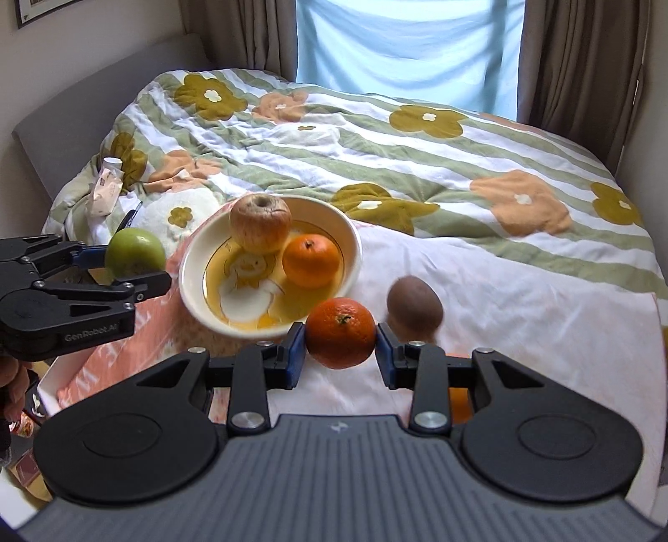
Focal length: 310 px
| point x=228, y=197 depth from viewpoint | 790 mm |
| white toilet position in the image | white toilet not visible |
| range to point x=390, y=224 | 650 mm |
| Euclidean point x=269, y=23–the kiwi @ x=414, y=304 | 1549 mm |
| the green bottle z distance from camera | green bottle not visible |
